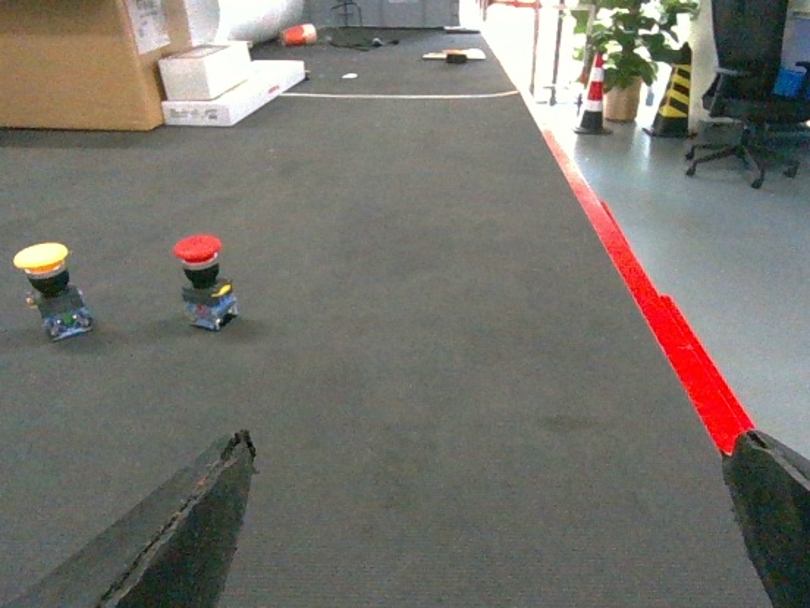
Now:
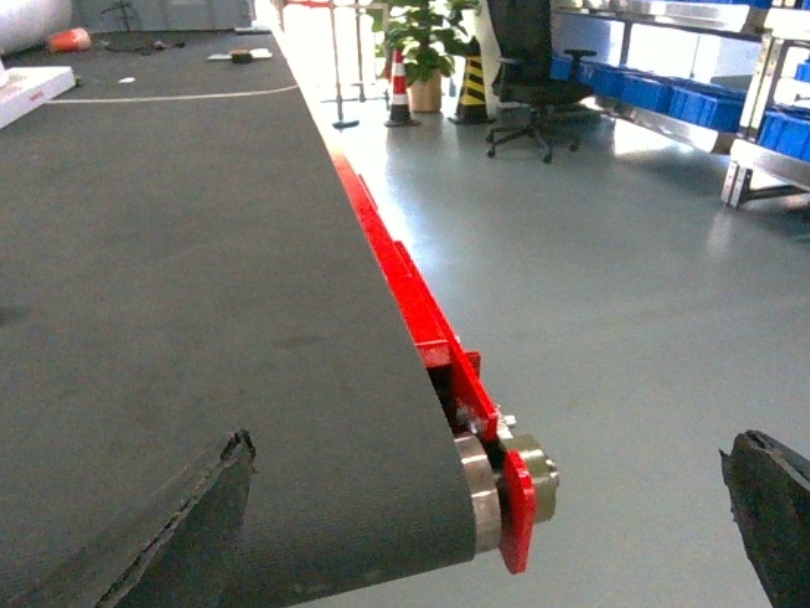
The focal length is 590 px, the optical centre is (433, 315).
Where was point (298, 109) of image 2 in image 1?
[521, 117]
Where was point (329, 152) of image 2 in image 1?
[562, 170]
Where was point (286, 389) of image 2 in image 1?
[562, 491]
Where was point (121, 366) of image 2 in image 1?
[367, 418]
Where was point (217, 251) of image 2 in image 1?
[456, 281]
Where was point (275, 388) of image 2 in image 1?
[547, 486]
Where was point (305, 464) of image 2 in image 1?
out of view
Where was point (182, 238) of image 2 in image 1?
[417, 259]
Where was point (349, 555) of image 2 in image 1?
out of view
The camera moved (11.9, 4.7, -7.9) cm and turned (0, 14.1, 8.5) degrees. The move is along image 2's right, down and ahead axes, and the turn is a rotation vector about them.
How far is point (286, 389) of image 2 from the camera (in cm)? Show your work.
Same point in image 1: (562, 491)
Lens distortion: small
Corrected for the turn = (562, 491) rotated by (0, -14.1, -8.5) degrees = (439, 476)
Parallax in x = 439 - 286 = 153 px
Pixels from centre = 439 - 433 = 6 px
Depth = (focal length * move right - pixels from centre * move ahead) / parallax = (590 * 11.9 - 6 * (-7.9)) / 153 = (7021 - (-47.4)) / 153 = 7068.4 / 153 = 46.2 cm
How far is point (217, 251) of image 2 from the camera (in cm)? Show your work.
Same point in image 1: (456, 281)
Lens distortion: small
Corrected for the turn = (456, 281) rotated by (0, -14.1, -8.5) degrees = (304, 288)
Parallax in x = 304 - 217 = 87 px
Pixels from centre = 304 - 433 = -129 px
Depth = (focal length * move right - pixels from centre * move ahead) / parallax = (590 * 11.9 - (-129) * (-7.9)) / 87 = (7021 - 1019.1) / 87 = 6001.9 / 87 = 69.0 cm
